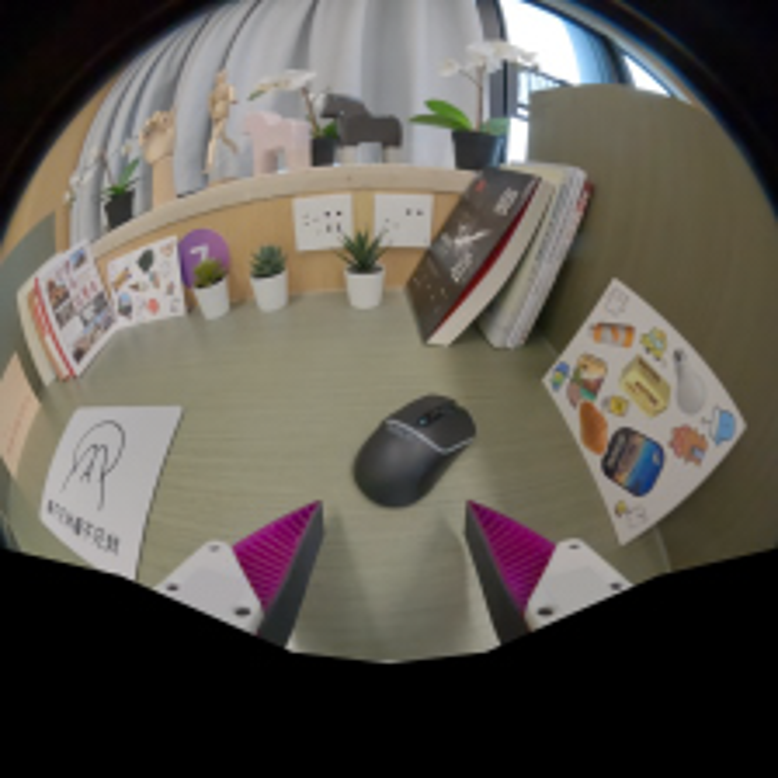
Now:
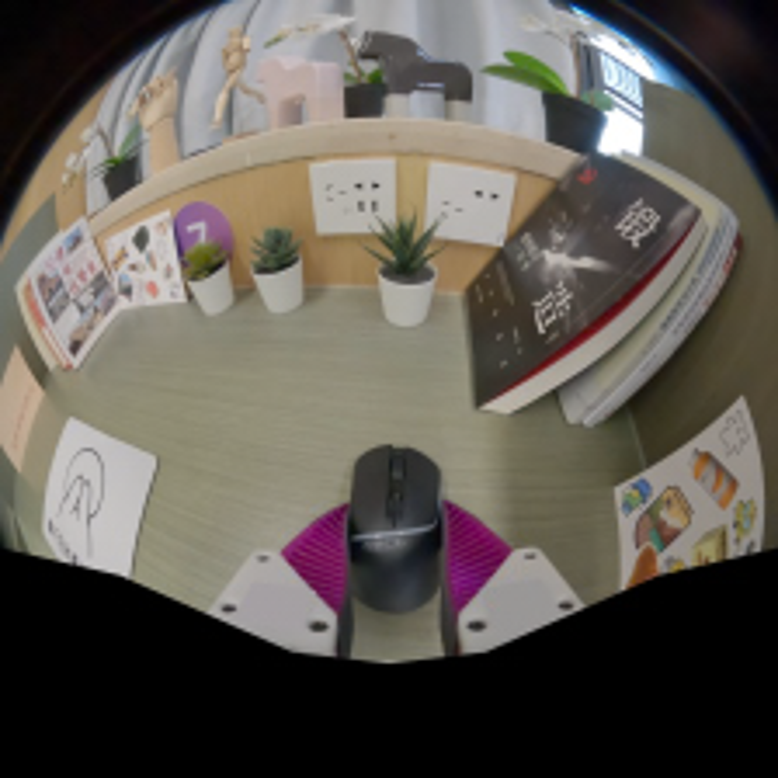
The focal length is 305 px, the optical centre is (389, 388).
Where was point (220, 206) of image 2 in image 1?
[221, 232]
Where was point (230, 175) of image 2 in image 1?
[231, 207]
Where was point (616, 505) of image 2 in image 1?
[548, 389]
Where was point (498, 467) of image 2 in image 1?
[447, 372]
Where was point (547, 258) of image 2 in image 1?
[457, 243]
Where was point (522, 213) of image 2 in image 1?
[440, 221]
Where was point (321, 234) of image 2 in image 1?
[300, 251]
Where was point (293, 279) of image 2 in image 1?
[280, 285]
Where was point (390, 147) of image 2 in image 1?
[348, 186]
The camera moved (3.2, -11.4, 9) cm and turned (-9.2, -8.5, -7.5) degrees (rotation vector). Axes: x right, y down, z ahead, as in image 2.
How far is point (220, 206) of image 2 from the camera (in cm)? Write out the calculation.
Match in image 1: (221, 232)
Lens distortion: too large to triangulate
Estimated depth ~ 27.3 cm
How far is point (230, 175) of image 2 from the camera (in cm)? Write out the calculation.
Match in image 1: (231, 207)
Lens distortion: too large to triangulate
Estimated depth ~ 24.2 cm
